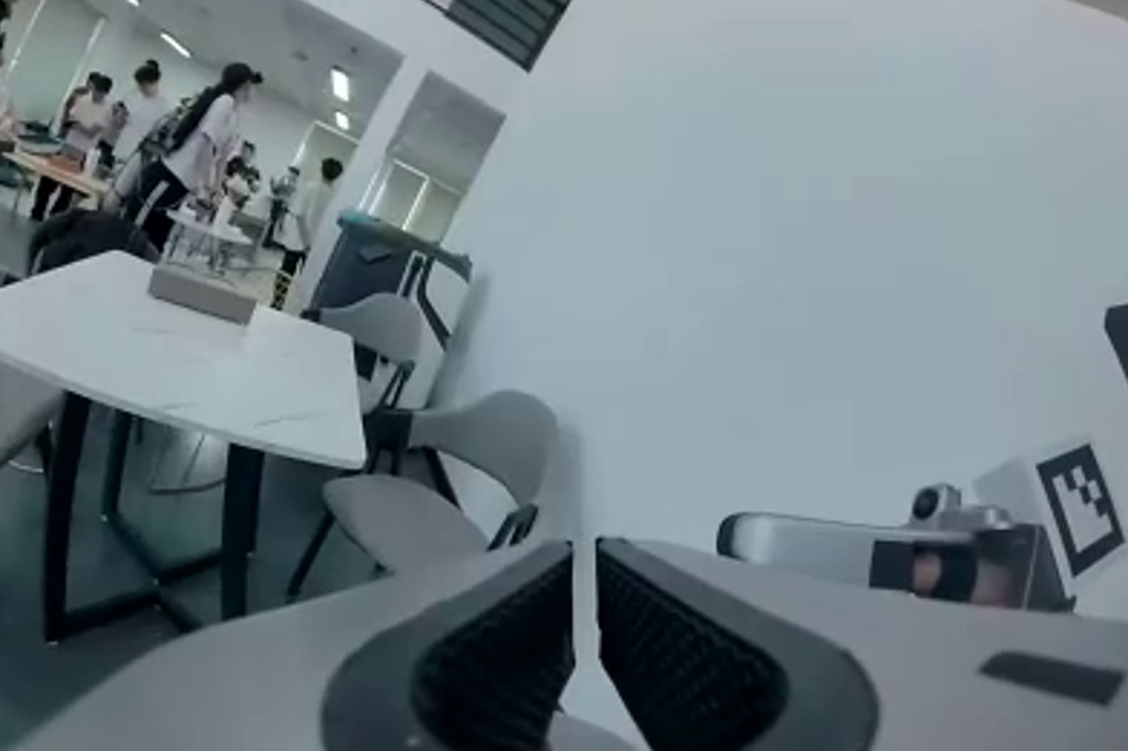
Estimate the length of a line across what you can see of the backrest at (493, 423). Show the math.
Physical span ≈ 23.0 cm
Opposite edges: (473, 461), (510, 393)
Apparent span = √((510 − 473)² + (461 − 393)²) = 77 px
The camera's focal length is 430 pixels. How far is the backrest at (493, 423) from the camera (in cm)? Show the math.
Distance = focal length × physical span / apparent span = 430 × 23.0 / 77 = 128.4 cm
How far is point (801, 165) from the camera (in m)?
1.04
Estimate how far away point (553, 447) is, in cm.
116.8
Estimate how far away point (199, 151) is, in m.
1.72
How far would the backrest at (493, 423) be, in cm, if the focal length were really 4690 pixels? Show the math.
Distance = focal length × physical span / apparent span = 4690 × 23.0 / 77 = 1400.9 cm
